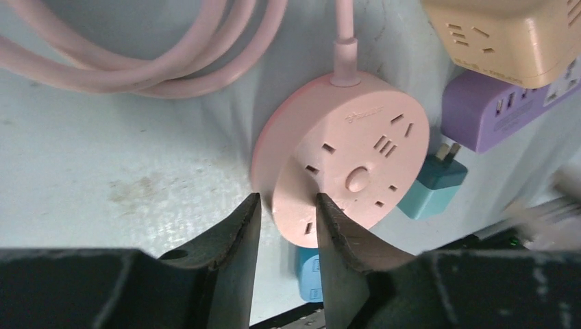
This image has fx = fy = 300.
To set a cup down right next to the tan cube adapter located at (x=511, y=39), which side of the image should it go on, right or left?
(1) right
(2) left
=> (1) right
From the wrist camera's view, if the gripper slides right, is it moving toward or away from the tan cube adapter located at (x=511, y=39)?
(1) away from
(2) toward
=> (2) toward
If this scene were split into depth-ordered layers for compositing, would the layer for the tan cube adapter located at (x=511, y=39) sit below the layer for the dark blue cube socket adapter located at (x=428, y=197)?
(1) yes
(2) no
=> (2) no
A card covers exactly one half of the image, left or right. Which half must it be if the dark blue cube socket adapter located at (x=428, y=197) is hidden?
(1) right
(2) left
=> (1) right
